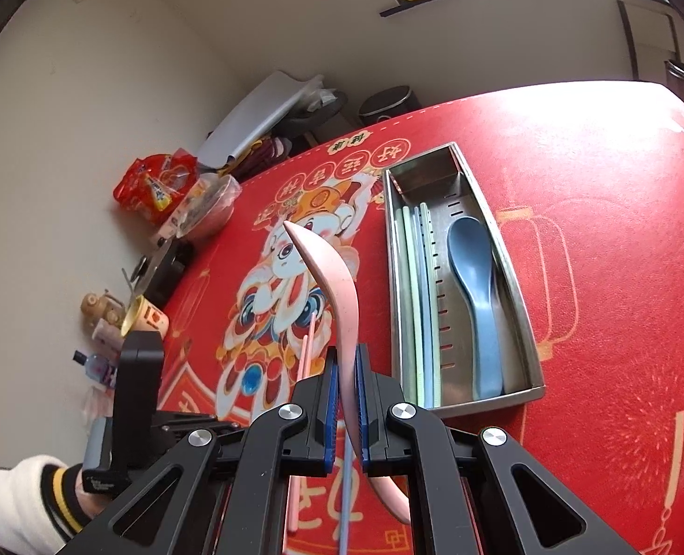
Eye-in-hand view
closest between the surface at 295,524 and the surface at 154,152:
the surface at 295,524
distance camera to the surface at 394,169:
32.5 cm
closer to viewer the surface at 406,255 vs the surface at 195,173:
the surface at 406,255
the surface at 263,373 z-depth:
30.2 cm
